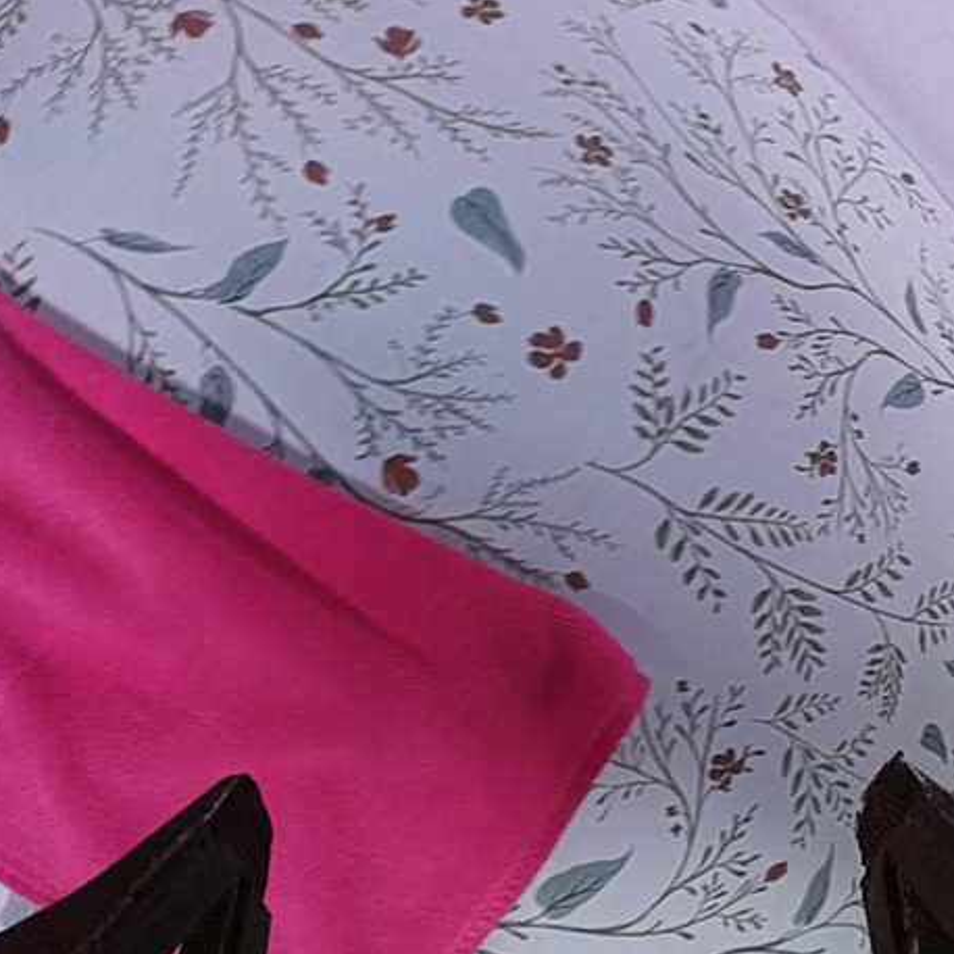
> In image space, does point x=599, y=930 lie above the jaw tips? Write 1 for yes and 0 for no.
0
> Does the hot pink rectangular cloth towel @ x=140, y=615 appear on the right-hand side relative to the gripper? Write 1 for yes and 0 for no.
0
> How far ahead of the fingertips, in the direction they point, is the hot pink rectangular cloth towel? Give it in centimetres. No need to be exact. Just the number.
6
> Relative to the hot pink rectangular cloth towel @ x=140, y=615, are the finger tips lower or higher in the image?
lower
